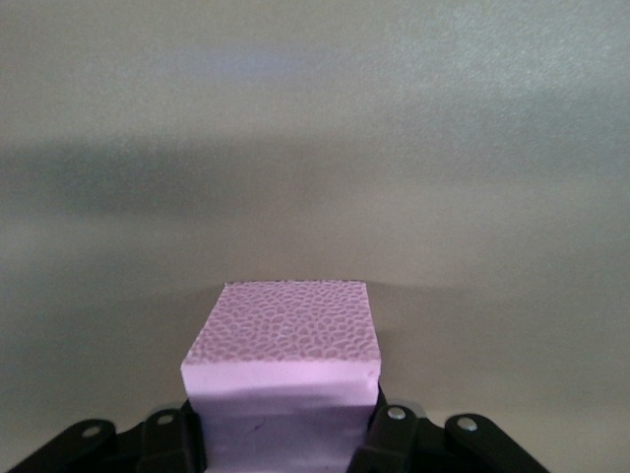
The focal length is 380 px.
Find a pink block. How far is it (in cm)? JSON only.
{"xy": [281, 367], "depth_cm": 10.9}
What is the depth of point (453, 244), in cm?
15.9
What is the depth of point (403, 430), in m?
0.106
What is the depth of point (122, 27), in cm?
14.0
